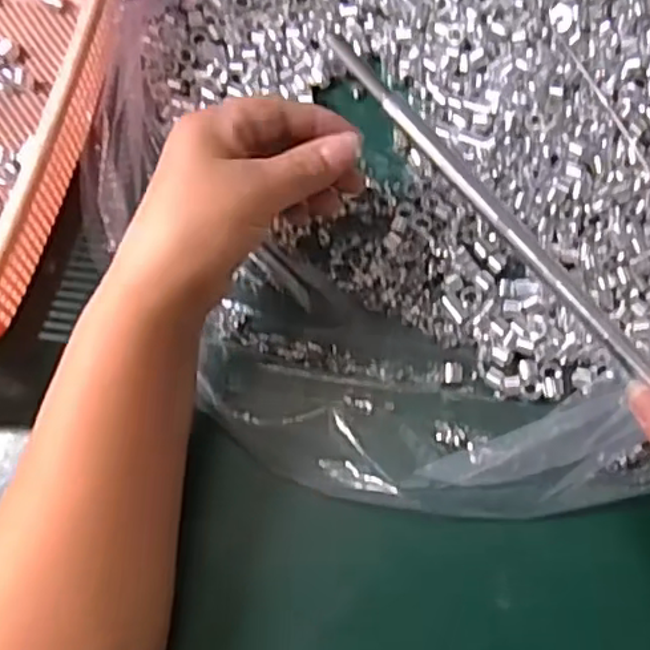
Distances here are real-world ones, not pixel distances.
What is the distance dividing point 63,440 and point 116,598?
7.0 cm

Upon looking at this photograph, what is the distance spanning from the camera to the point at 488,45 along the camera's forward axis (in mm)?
450

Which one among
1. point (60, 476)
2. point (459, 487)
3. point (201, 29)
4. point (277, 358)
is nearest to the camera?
point (60, 476)

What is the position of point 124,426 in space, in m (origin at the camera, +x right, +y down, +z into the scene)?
(-0.085, 0.042, 0.339)

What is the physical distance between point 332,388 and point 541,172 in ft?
0.58

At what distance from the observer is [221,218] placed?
337mm

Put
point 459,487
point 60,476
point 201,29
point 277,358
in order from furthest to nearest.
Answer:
point 201,29 > point 277,358 > point 459,487 > point 60,476

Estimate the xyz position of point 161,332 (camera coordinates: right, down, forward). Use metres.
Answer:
(-0.070, 0.003, 0.339)

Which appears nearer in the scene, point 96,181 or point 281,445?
point 281,445

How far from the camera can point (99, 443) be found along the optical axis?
1.100 feet

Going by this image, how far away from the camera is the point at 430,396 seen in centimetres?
40.5

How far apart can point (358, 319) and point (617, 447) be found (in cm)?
15.5

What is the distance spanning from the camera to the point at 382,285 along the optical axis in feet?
1.36

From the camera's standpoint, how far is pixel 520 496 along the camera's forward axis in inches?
14.94

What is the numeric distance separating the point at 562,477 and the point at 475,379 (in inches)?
2.70

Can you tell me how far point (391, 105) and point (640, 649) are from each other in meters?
0.29

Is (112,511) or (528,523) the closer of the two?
(112,511)

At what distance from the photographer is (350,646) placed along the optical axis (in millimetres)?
373

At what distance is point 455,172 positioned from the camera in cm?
33.0

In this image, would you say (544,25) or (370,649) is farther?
(544,25)

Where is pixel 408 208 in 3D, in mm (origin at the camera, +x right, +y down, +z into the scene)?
(50, -70, 435)

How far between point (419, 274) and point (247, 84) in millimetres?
165

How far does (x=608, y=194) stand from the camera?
0.41 metres
